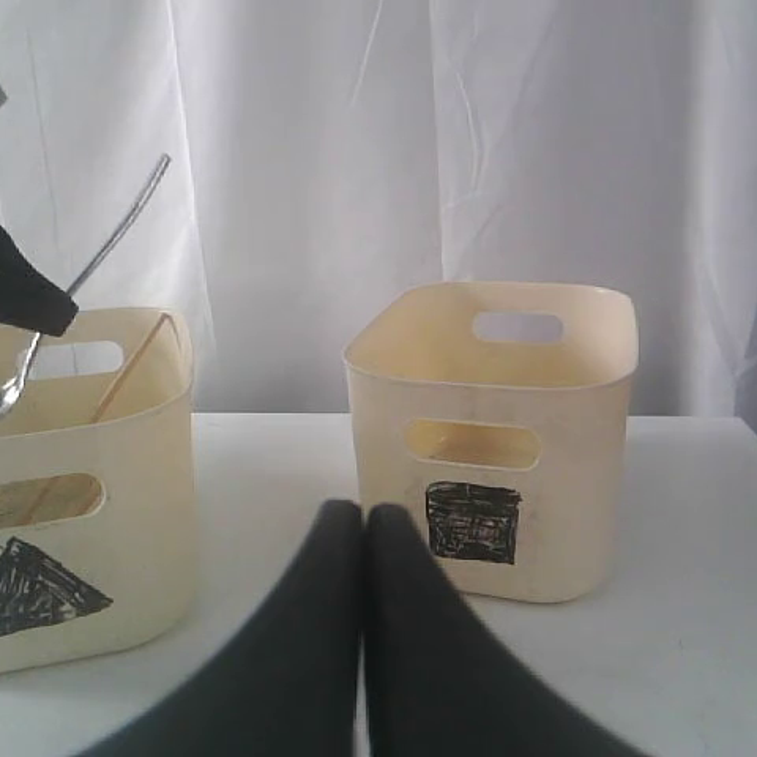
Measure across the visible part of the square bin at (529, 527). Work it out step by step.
Actual size ≈ 15.8 cm
Edge pixels: (354, 436), (623, 445)
Size in the image = √((623 − 354)² + (445 − 436)²) = 269 px
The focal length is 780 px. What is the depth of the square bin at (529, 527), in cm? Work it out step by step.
Depth = focal length × actual size ÷ size in the image = 780 × 15.8 ÷ 269 = 45.8 cm
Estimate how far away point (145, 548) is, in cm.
43.3
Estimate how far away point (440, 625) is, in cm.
8.2
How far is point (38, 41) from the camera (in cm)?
77.2
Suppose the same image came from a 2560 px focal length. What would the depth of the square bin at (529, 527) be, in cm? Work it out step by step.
Depth = focal length × actual size ÷ size in the image = 2560 × 15.8 ÷ 269 = 150.4 cm
